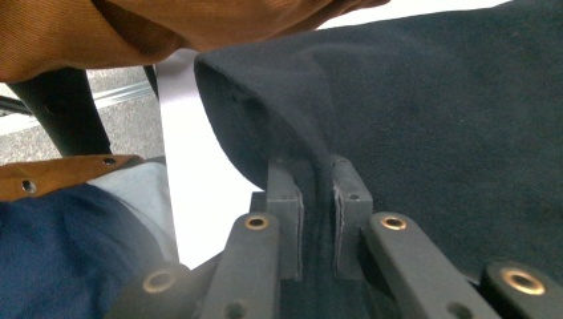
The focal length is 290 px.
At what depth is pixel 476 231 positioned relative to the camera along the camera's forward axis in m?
0.138

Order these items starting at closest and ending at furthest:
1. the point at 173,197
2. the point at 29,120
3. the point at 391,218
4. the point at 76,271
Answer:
the point at 391,218 < the point at 173,197 < the point at 76,271 < the point at 29,120

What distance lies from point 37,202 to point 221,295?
0.268m

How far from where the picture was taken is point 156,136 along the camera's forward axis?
3.691 ft

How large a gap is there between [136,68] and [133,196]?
128.4 centimetres

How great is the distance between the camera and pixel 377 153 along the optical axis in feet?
0.485

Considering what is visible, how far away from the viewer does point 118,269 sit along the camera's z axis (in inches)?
8.73

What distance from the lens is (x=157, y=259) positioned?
0.791 ft

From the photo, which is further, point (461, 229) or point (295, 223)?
point (461, 229)

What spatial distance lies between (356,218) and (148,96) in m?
1.347

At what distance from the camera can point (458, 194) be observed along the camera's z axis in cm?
14.6

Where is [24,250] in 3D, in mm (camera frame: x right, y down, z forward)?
(-177, 63, 198)

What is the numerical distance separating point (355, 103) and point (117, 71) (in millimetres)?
1497

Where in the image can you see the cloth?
(426,120)

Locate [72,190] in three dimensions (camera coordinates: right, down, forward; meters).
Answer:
(-0.208, 0.032, 0.286)

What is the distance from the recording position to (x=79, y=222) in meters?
0.241

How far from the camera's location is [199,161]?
188 millimetres

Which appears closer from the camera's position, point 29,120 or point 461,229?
point 461,229
